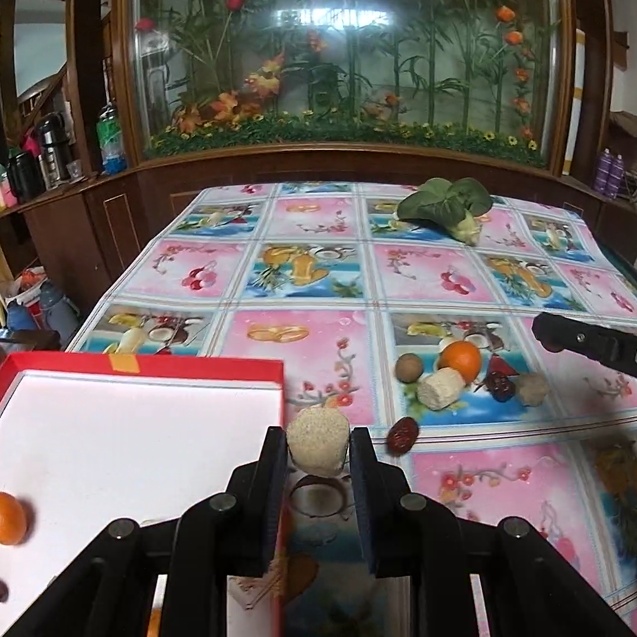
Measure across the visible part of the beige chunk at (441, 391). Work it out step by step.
Physical size ≈ 2.5 cm
Edges: (432, 373), (449, 405)
Size in pixels = √((449 − 432)² + (405 − 373)²) = 36 px
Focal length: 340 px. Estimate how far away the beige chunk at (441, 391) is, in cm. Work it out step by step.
Distance = focal length × physical size / size in pixels = 340 × 2.5 / 36 = 23.6 cm
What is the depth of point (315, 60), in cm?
93.8
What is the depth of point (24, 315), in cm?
116.3
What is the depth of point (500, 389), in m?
0.233
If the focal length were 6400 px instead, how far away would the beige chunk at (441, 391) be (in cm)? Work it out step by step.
Distance = focal length × physical size / size in pixels = 6400 × 2.5 / 36 = 444.4 cm
